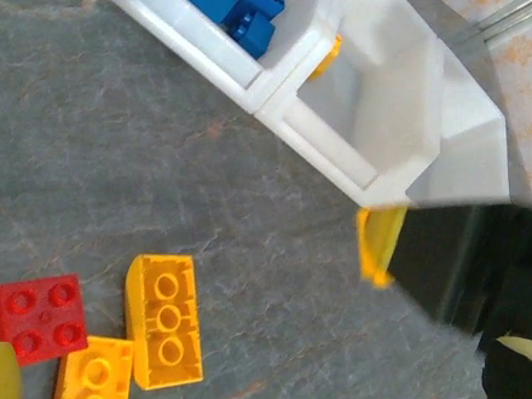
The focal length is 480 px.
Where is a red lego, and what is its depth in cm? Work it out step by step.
Position in the image: (36, 314)
Endpoints: (25, 281), (39, 360)
Size in pixels = sqrt((39 - 25)^2 + (360 - 281)^2) = 80 px
Physical size: about 3.1 cm
Distance from the camera = focal length * physical size / size in pixels = 480 * 3.1 / 80 = 18.6 cm
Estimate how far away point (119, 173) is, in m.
0.273
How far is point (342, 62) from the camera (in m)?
0.458
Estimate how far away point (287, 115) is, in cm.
32.4
